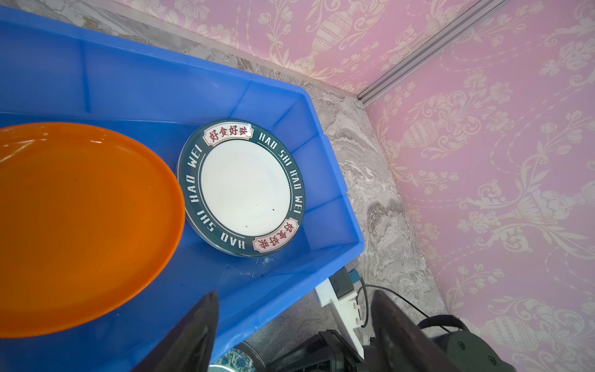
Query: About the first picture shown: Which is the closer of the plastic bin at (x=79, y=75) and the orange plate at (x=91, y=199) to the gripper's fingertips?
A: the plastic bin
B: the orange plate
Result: B
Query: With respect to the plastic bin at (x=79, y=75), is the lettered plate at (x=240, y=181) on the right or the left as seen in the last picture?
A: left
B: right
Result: B
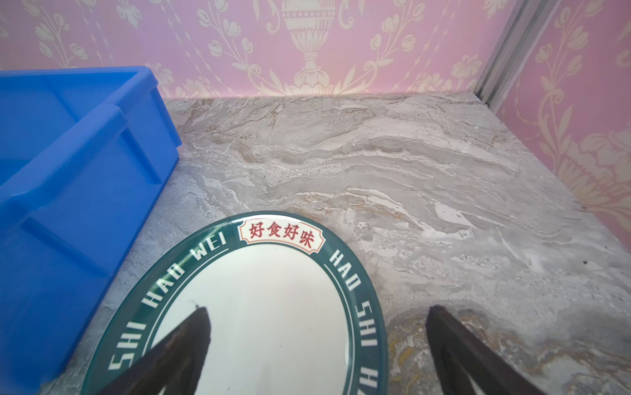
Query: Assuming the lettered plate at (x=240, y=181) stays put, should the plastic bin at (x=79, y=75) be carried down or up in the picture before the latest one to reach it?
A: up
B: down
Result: B
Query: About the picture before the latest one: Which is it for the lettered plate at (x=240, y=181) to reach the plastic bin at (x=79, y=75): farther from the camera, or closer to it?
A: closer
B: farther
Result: A
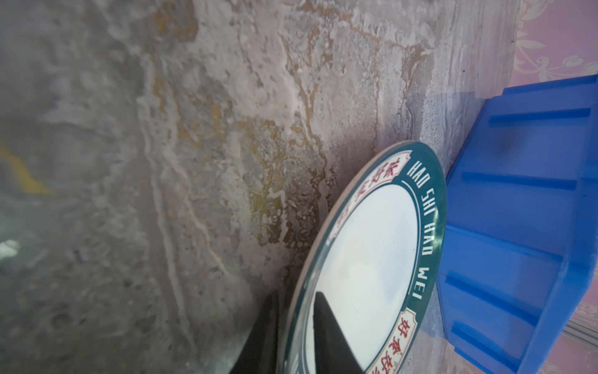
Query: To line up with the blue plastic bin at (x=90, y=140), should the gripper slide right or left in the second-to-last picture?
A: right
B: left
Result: B
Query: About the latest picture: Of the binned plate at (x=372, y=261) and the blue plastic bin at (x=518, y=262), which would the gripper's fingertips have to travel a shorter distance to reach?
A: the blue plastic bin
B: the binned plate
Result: B
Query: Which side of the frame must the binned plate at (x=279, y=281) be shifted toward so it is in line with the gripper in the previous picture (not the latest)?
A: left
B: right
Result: B
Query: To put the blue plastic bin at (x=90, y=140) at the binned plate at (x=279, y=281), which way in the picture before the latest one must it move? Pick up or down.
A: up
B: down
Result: B
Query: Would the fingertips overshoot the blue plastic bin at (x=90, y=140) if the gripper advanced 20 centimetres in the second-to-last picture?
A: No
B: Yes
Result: B
